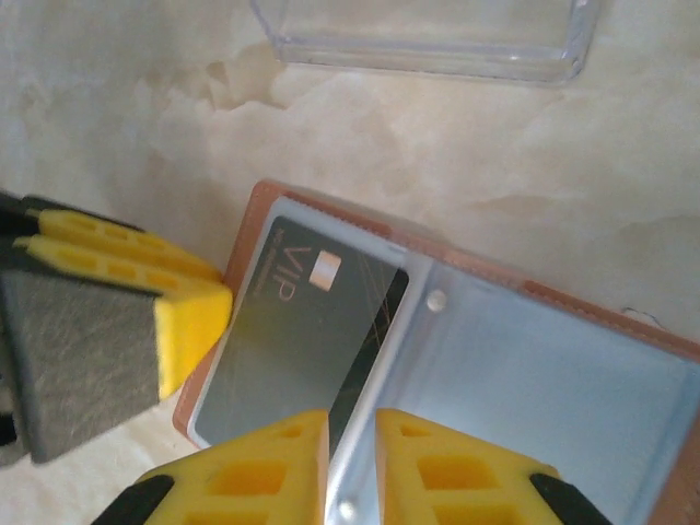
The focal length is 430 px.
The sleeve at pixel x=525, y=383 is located 5.2 cm from the end effector's fingertips.
